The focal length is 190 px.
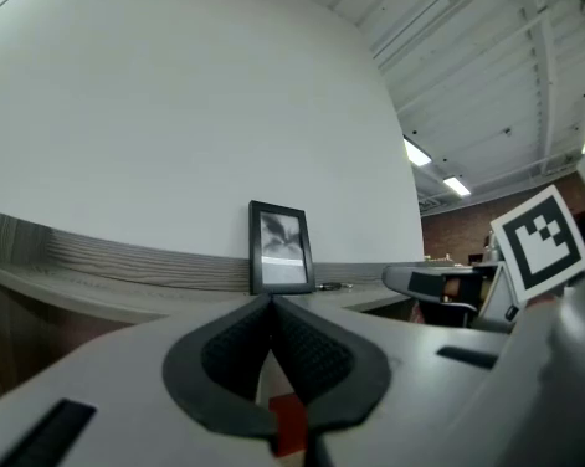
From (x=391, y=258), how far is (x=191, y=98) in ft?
2.069

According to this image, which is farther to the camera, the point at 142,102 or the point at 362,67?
the point at 362,67

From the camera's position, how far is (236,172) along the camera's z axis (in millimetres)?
310

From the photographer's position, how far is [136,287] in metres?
0.192

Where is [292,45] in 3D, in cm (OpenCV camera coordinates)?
(2.1, -62.2, 44.2)

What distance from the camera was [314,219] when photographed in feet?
1.268

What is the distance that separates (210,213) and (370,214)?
0.398 meters

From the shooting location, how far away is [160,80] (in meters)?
0.240

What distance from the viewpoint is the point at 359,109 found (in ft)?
1.803

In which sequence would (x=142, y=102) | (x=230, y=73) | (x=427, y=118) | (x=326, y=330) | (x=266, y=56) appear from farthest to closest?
(x=427, y=118) > (x=266, y=56) > (x=230, y=73) > (x=142, y=102) > (x=326, y=330)

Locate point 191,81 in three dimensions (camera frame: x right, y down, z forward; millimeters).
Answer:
(-202, -311, 273)

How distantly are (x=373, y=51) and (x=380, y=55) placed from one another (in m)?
0.076

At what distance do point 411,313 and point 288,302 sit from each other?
1.165 ft

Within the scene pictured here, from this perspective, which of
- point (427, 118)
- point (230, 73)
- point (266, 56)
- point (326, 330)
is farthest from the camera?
point (427, 118)

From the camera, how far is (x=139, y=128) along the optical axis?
223 millimetres

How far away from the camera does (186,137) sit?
26.7 cm

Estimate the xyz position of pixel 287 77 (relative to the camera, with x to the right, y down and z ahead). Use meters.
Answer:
(-0.002, -0.421, 0.405)

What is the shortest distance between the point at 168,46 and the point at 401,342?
23.43 inches

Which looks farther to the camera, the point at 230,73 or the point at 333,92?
the point at 333,92

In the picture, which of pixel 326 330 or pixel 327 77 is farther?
pixel 327 77

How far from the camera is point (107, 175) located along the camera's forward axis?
198 mm

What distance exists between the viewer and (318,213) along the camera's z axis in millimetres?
394

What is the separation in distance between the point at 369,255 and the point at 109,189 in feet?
1.799
